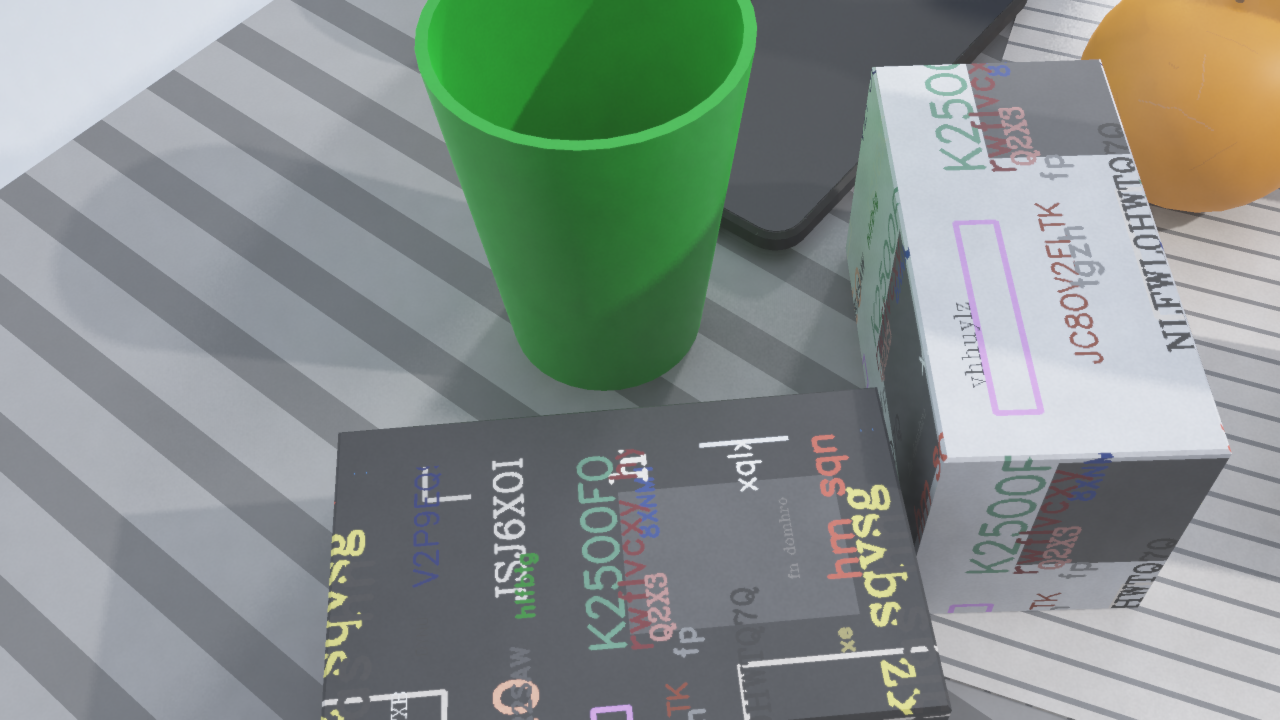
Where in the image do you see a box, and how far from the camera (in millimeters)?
(1025, 338), 300 millimeters

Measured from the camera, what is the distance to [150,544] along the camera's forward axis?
361mm

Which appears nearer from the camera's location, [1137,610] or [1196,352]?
[1196,352]

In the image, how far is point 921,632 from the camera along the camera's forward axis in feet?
0.897

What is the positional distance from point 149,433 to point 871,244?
0.690 ft

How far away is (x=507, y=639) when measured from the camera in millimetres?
275

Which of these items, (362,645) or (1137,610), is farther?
(1137,610)

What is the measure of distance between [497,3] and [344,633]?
6.45 inches

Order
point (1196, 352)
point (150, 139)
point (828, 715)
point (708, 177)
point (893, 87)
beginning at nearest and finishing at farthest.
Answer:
point (828, 715) → point (1196, 352) → point (708, 177) → point (893, 87) → point (150, 139)

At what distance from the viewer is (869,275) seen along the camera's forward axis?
0.370 m

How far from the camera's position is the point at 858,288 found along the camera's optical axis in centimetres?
39.1

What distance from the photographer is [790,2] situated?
18.60 inches

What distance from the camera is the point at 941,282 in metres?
0.310

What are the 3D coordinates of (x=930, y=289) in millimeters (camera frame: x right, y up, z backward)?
(67, 16, -309)

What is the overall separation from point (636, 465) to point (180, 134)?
24.2 centimetres

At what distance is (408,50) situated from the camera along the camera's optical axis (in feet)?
1.565

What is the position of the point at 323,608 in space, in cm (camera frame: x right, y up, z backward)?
(-8.2, -6.5, -34.8)

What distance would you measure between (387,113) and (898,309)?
0.211 metres
